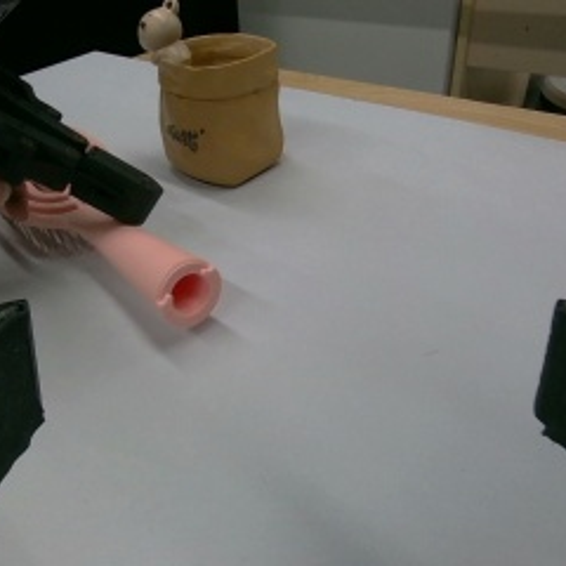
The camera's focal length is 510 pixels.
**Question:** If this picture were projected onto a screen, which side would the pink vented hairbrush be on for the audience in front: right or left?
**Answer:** left

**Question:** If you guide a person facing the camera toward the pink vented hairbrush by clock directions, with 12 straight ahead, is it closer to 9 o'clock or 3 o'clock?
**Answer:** 3 o'clock

